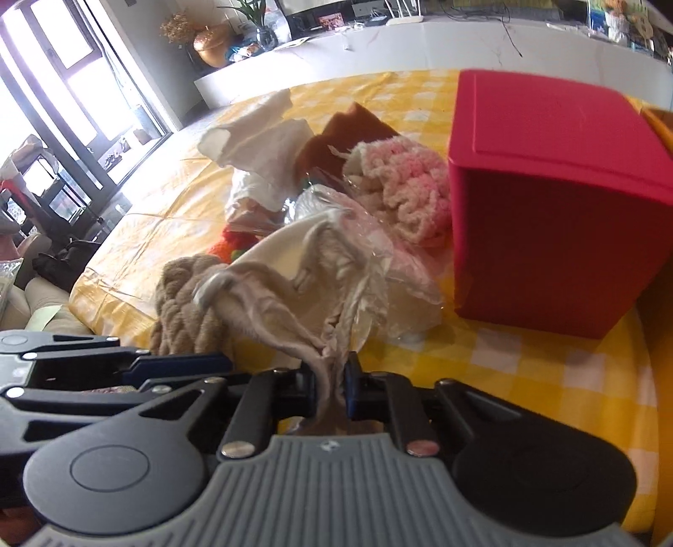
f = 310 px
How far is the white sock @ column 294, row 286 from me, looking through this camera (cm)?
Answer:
About 12.4 centimeters from the camera.
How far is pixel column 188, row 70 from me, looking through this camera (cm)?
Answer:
About 180.0 centimeters from the camera.
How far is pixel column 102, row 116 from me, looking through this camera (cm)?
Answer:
About 220.8 centimeters from the camera.
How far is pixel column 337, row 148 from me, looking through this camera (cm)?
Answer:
About 23.3 centimeters from the camera.
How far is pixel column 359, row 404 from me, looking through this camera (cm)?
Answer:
About 8.7 centimeters from the camera.
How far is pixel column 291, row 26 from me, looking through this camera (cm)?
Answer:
About 147.3 centimeters from the camera.
